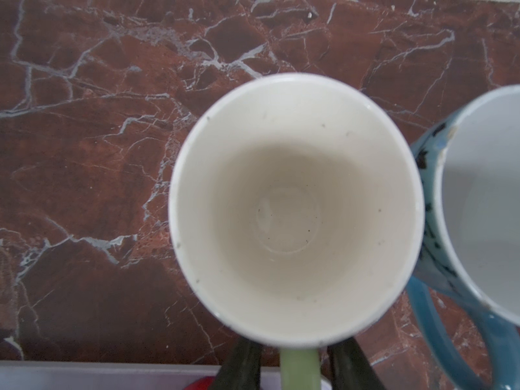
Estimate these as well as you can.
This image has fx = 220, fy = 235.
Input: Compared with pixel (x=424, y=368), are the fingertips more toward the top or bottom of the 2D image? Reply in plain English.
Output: The fingertips are closer to the top edge than pixel (x=424, y=368).
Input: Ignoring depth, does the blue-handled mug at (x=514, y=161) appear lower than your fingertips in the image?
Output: No.
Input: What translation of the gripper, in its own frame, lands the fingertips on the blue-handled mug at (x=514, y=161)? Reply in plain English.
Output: Looks like 10.7cm right, 5.5cm up and 3.7cm forward.
